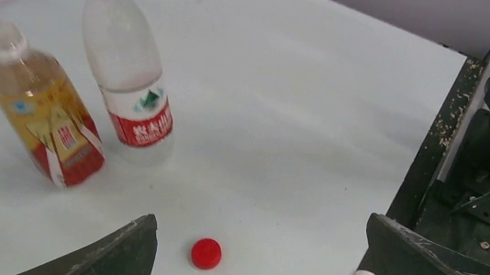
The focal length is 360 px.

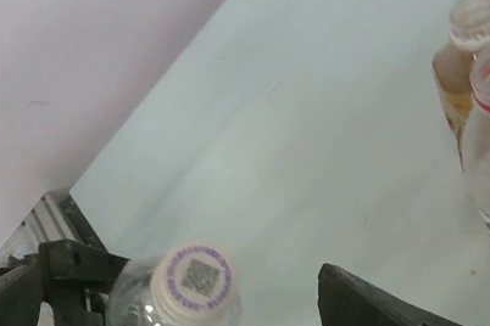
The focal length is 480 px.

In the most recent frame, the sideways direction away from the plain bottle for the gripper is left.
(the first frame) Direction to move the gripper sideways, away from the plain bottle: right.
